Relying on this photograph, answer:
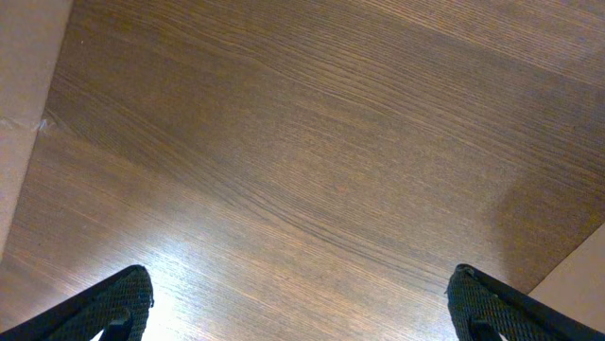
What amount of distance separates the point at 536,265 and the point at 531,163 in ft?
0.374

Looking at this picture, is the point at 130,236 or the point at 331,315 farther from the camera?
the point at 130,236

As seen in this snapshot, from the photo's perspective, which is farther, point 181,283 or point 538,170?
point 181,283

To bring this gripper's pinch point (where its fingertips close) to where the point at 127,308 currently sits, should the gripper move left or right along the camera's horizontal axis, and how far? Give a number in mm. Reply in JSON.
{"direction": "left", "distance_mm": 47}

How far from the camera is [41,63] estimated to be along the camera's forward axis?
41.1cm

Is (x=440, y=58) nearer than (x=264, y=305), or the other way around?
(x=440, y=58)

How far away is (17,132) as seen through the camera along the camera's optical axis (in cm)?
42.4

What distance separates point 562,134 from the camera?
0.325 metres

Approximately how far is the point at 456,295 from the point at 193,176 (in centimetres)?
35.3

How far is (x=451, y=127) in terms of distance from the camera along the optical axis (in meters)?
0.341

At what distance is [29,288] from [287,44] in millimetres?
502

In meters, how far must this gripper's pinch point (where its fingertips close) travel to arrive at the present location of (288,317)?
0.327

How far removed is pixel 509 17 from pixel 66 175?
580 mm

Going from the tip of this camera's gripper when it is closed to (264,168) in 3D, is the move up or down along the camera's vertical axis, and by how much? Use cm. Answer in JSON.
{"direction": "up", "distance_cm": 3.8}

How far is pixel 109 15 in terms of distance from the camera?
15.48 inches

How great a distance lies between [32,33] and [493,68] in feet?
1.911

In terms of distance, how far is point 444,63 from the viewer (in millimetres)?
338

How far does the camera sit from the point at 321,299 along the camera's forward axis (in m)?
0.377

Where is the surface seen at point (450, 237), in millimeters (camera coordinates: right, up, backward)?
(167, -75, -349)

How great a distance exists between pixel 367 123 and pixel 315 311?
23.6 cm

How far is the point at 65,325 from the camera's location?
0.062 metres

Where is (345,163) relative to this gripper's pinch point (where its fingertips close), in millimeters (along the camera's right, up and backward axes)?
(50, 43, -266)

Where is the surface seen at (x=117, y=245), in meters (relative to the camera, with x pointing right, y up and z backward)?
(-0.253, -0.101, -0.414)

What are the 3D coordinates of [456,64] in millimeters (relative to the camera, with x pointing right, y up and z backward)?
(168, 117, -336)

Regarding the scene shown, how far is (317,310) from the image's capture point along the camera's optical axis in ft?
1.241
